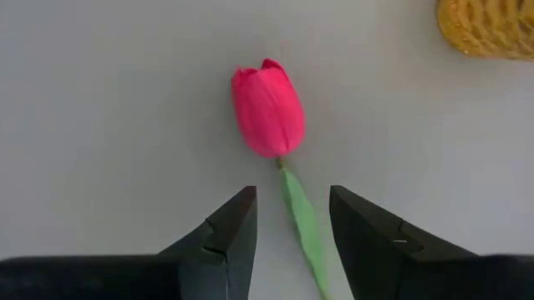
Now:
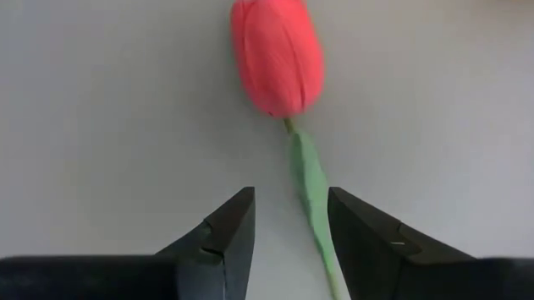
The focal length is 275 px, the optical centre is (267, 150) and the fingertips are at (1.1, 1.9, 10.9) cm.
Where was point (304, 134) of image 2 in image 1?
[291, 170]
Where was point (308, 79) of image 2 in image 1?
[291, 130]
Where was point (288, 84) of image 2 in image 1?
[276, 133]
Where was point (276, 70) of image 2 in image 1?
[267, 123]
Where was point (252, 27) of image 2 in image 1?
[247, 92]
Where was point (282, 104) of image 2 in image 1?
[270, 147]
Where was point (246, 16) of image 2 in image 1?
[242, 85]
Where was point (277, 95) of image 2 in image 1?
[266, 140]
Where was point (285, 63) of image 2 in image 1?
[275, 118]
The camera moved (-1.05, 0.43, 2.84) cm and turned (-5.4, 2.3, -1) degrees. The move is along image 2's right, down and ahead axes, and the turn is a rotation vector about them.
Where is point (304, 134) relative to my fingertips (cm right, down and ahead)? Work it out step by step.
Same point in image 1: (291, 170)
Lens distortion: small
Corrected for the turn = (291, 170) rotated by (5.4, -2.3, 1) degrees = (280, 144)
Parallax in x = 280 - 304 = -24 px
Pixels from centre = 280 - 267 = 13 px
Depth = (focal length * move right - pixels from centre * move ahead) / parallax = (275 * (-1.05) - 13 * 2.84) / (-24) = (-288.75 - 36.92) / (-24) = -325.67 / (-24) = 13.6 cm
Right of the camera = (x - centre x) * depth / focal length = (304 - 267) * 13.6 / 275 = 1.8 cm
Down from the camera = (y - centre y) * depth / focal length = (134 - 150) * 13.6 / 275 = -0.8 cm
From the fingertips = (right, down, depth) - fingertips = (1.8, -0.8, 13.6) - (1.1, 1.9, 10.9) = (0.7, -2.7, 2.7) cm
Would the fingertips close on that exact spot? no
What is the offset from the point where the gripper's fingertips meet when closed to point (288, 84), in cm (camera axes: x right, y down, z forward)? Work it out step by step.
Same point in image 1: (276, 133)
Lens distortion: small
Corrected for the turn = (276, 133) rotated by (5.4, -2.3, 1) degrees = (266, 107)
Parallax in y = 107 - 84 = 23 px
Pixels from centre = 107 - 150 = -43 px
Depth = (focal length * move down - pixels from centre * move ahead) / parallax = (275 * 0.43 - (-43) * 2.84) / 23 = (118.25 - (-122.12)) / 23 = 240.37 / 23 = 10.5 cm
Right of the camera = (x - centre x) * depth / focal length = (288 - 267) * 10.5 / 275 = 0.8 cm
Down from the camera = (y - centre y) * depth / focal length = (84 - 150) * 10.5 / 275 = -2.5 cm
From the fingertips = (right, down, depth) - fingertips = (0.8, -2.5, 10.5) - (1.1, 1.9, 10.9) = (-0.3, -4.4, -0.4) cm
Would the fingertips close on that exact spot? no
